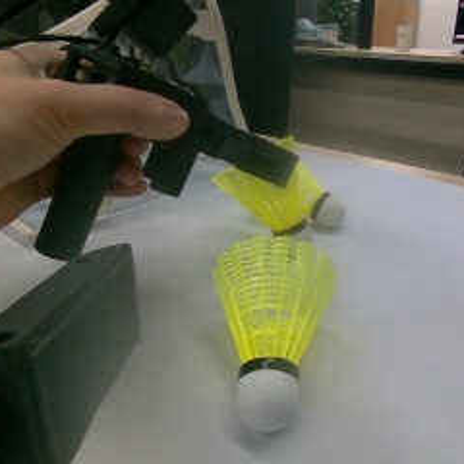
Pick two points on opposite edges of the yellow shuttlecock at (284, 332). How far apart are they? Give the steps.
True size ≈ 7.7 cm
Opposite edges: (267, 237), (297, 400)
Size in the image = √((297 − 267)² + (400 − 237)²) = 166 px
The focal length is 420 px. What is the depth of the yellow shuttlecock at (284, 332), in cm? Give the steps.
Depth = focal length × true size / size in the image = 420 × 7.7 / 166 = 19.5 cm
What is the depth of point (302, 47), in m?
1.922
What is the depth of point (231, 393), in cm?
19.4
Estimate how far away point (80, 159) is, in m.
0.219
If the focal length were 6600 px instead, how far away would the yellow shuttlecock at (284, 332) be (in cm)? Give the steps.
Depth = focal length × true size / size in the image = 6600 × 7.7 / 166 = 306.1 cm
